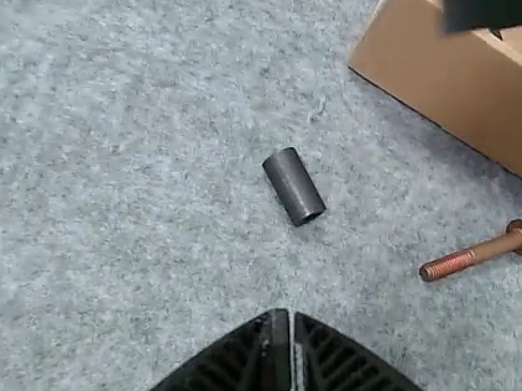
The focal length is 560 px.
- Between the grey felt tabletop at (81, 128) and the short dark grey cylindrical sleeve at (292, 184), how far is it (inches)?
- 4 in
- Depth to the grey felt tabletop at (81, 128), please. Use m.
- 0.25 m
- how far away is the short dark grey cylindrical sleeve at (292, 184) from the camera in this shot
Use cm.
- 25 cm
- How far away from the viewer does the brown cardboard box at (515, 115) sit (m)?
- 0.28 m
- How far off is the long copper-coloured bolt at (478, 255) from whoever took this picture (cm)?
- 28 cm
